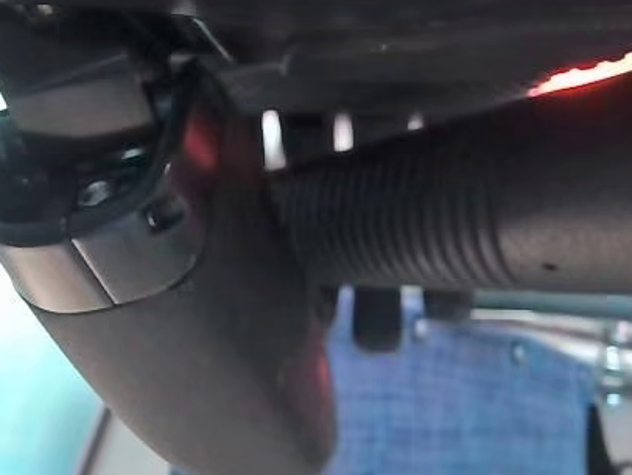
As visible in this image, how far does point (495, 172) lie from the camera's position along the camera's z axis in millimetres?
73

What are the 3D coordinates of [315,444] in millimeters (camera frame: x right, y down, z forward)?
(0, 45, 98)

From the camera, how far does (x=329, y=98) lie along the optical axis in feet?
0.28

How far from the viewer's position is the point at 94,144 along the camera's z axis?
0.07 m

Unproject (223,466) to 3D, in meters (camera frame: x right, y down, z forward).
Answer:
(-0.020, 0.049, 0.098)

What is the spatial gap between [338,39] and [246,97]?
2.1 cm

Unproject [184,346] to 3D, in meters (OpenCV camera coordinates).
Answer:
(-0.023, 0.019, 0.079)

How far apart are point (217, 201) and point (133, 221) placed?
0.042ft

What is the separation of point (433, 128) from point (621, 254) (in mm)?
36

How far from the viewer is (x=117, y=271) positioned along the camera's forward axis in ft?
0.23

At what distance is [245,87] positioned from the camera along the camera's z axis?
0.255ft

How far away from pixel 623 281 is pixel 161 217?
0.07 metres

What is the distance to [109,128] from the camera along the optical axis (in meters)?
0.07

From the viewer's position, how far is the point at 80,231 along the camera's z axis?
0.07 metres

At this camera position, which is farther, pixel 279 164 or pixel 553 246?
pixel 279 164

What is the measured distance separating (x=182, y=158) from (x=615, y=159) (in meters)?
0.06

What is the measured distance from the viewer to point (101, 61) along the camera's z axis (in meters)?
0.06

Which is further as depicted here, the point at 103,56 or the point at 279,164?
the point at 279,164

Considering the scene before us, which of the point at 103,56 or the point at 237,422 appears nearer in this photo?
the point at 103,56

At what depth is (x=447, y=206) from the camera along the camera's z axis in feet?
0.25

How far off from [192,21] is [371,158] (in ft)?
0.12
